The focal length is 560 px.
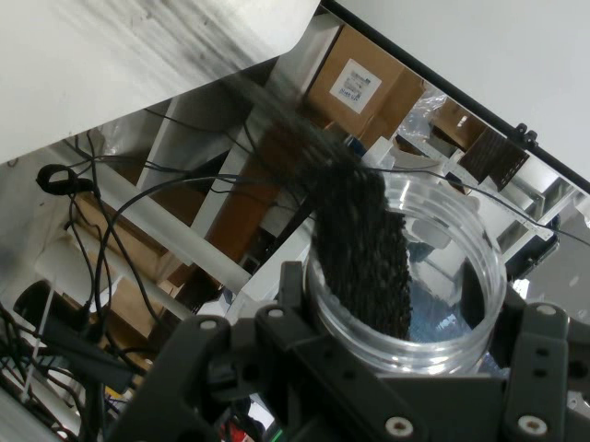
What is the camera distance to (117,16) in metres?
0.421

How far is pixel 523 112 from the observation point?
0.872 m

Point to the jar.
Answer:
(406, 276)

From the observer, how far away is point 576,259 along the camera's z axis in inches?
154.78

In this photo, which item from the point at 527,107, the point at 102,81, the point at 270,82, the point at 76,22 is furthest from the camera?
the point at 270,82

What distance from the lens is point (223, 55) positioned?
24.85 inches

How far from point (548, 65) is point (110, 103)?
2.107 feet

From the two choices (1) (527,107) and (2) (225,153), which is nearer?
(1) (527,107)

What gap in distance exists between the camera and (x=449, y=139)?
192.9 centimetres

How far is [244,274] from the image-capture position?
86.6 cm

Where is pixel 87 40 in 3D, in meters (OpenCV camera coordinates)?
(-0.152, -0.131, 0.410)

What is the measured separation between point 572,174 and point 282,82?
664 mm

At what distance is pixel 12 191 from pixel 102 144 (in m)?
0.285

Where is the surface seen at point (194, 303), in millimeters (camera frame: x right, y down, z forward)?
(-365, 298, 2002)

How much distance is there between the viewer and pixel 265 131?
135.3cm

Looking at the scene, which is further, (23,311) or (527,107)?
(23,311)

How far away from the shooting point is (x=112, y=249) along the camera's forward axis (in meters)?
1.849

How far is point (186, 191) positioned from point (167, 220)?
0.862 metres
